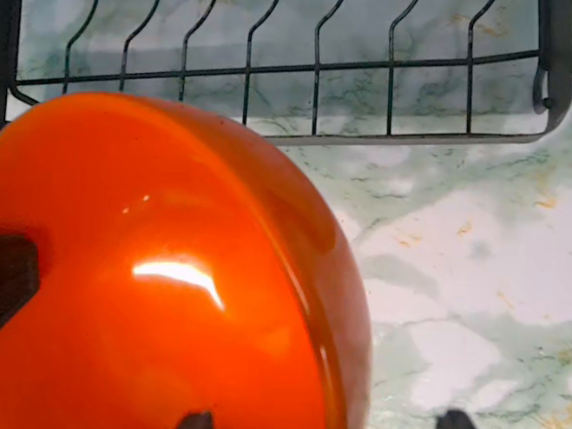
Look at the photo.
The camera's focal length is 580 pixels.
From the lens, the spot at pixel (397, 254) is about 11in away.
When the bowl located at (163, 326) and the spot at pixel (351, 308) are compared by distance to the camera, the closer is the spot at pixel (351, 308).
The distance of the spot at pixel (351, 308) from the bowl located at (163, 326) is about 3in.
